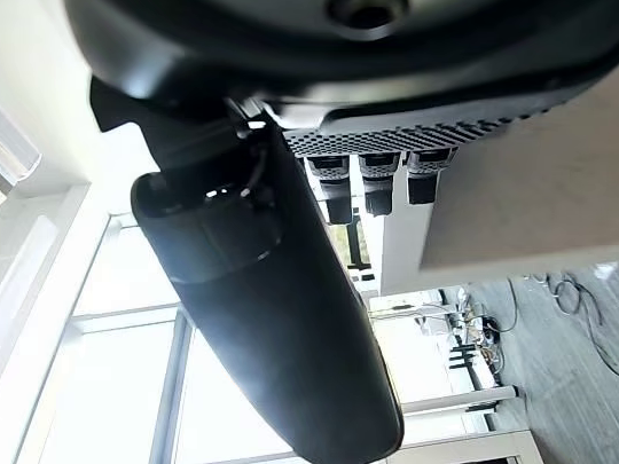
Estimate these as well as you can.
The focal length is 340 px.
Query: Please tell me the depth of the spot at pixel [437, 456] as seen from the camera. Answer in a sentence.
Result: Relative to the camera, the spot at pixel [437, 456] sits at a depth of 1.58 m.
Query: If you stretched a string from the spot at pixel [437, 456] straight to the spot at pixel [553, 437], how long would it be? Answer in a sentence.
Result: The straight-line distance between the spot at pixel [437, 456] and the spot at pixel [553, 437] is 0.51 m.
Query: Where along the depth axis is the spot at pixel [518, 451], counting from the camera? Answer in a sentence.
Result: The distance between the lens and the spot at pixel [518, 451] is 1.54 m.
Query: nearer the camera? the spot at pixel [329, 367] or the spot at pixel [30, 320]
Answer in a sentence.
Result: Looking at the spot at pixel [329, 367] and the spot at pixel [30, 320], what sits nearer the lens is the spot at pixel [329, 367].
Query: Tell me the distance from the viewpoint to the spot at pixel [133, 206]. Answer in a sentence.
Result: The spot at pixel [133, 206] sits 0.07 m from the camera.
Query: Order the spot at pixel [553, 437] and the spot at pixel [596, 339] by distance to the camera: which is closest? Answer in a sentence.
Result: When the spot at pixel [553, 437] and the spot at pixel [596, 339] are compared by distance to the camera, the closer is the spot at pixel [596, 339].
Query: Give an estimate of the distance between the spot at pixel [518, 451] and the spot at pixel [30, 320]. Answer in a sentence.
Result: The actual distance between the spot at pixel [518, 451] and the spot at pixel [30, 320] is close to 2.66 m.
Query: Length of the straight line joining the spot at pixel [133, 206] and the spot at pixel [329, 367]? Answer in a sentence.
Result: distance from the spot at pixel [133, 206] to the spot at pixel [329, 367] is roughly 0.05 m
